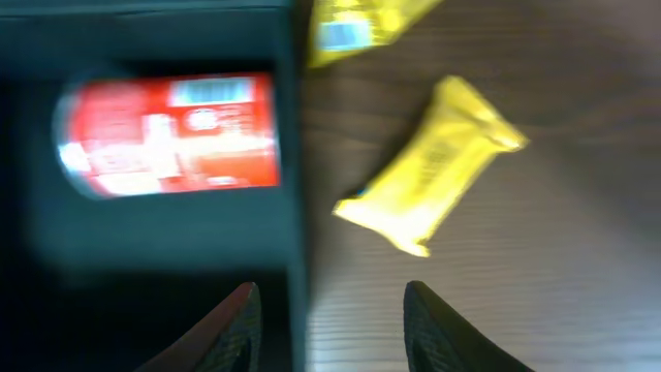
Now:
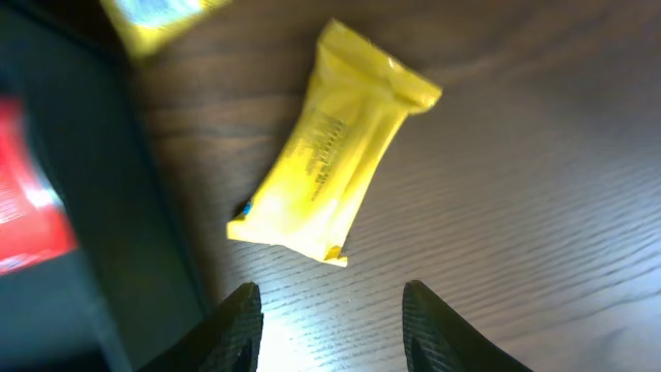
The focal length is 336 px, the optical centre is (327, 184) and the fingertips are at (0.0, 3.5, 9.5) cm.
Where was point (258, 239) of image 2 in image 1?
[358, 220]
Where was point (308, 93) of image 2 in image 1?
[423, 120]
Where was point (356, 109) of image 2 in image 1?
[461, 138]
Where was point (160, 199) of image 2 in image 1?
[296, 171]
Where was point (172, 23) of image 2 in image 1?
[345, 51]
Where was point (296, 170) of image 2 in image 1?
[407, 171]
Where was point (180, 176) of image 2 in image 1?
[311, 158]
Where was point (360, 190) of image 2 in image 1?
[452, 198]
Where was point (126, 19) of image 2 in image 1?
[318, 42]
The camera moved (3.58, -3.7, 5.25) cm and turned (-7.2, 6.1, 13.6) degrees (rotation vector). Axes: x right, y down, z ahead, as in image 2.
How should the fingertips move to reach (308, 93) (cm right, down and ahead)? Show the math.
In image 1: (423, 120)
Lens distortion: small
With the camera's turn undone = (423, 120) rotated by (7.2, -6.1, -13.6) degrees = (365, 60)
Disparity in x = 365 - 308 = 57 px
Pixels from centre = 365 - 327 = 38 px
Depth = (focal length * move right - pixels from centre * move ahead) / disparity = (336 * 3.58 - 38 * 5.25) / 57 = (1202.88 - 199.5) / 57 = 1003.38 / 57 = 17.6 cm
Right of the camera = (x - centre x) * depth / focal length = (308 - 327) * 17.6 / 336 = -1.0 cm
Down from the camera = (y - centre y) * depth / focal length = (93 - 184) * 17.6 / 336 = -4.8 cm
From the fingertips = (right, down, depth) - fingertips = (-1.0, -4.8, 17.6) - (0.0, 3.5, 9.5) = (-1.0, -8.3, 8.1) cm
Between the fingers? no
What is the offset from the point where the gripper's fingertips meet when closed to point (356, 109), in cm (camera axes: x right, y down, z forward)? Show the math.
In image 1: (461, 138)
Lens distortion: small
With the camera's turn undone = (461, 138) rotated by (7.2, -6.1, -13.6) degrees = (405, 70)
Disparity in x = 405 - 356 = 49 px
Pixels from centre = 405 - 327 = 78 px
Depth = (focal length * move right - pixels from centre * move ahead) / disparity = (336 * 3.58 - 78 * 5.25) / 49 = (1202.88 - 409.5) / 49 = 793.38 / 49 = 16.2 cm
Right of the camera = (x - centre x) * depth / focal length = (356 - 327) * 16.2 / 336 = 1.4 cm
Down from the camera = (y - centre y) * depth / focal length = (109 - 184) * 16.2 / 336 = -3.6 cm
From the fingertips = (right, down, depth) - fingertips = (1.4, -3.6, 16.2) - (0.0, 3.5, 9.5) = (1.4, -7.1, 6.7) cm
Between the fingers? no
